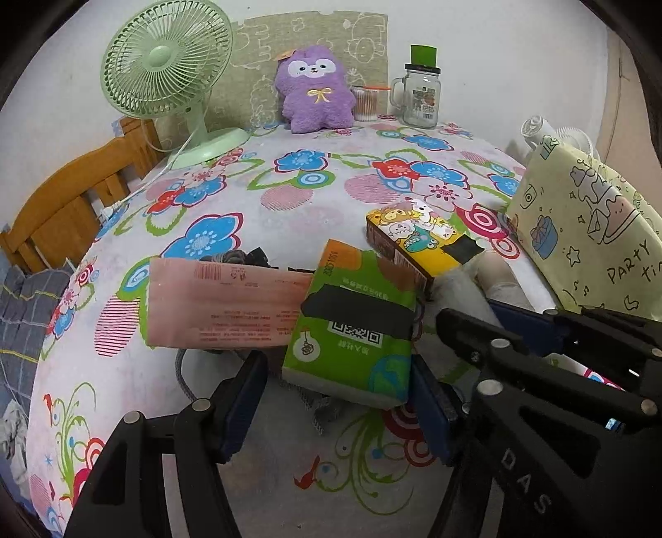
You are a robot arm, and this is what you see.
Operator: If the green tissue pack at (352, 331) were exchanged with the pink tissue pack at (224, 304), would the green tissue pack at (352, 331) have to travel leftward in the camera's view? Format: JSON
Robot: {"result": "yes"}
Operator: Turn the picture a quarter turn counterclockwise: would the pink tissue pack at (224, 304) be above or below the green tissue pack at (352, 331)? Format: JSON
Robot: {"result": "below"}
